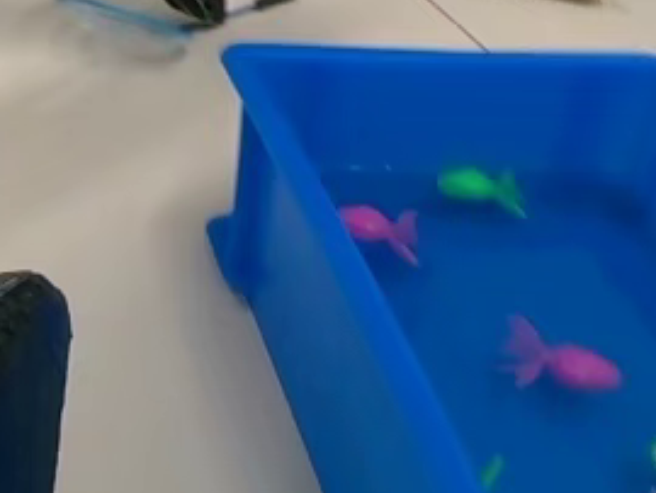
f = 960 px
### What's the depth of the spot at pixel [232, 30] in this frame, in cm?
The camera is 54.2 cm from the spot at pixel [232, 30].

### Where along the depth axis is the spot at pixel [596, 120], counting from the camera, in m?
Roughly 0.388 m.

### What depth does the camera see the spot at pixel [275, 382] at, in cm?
I'd say 31.0 cm.

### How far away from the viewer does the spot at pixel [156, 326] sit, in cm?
It's roughly 32.5 cm from the lens.

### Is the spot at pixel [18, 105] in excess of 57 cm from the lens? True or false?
false

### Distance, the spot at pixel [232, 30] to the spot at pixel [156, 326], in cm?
roughly 26.4 cm

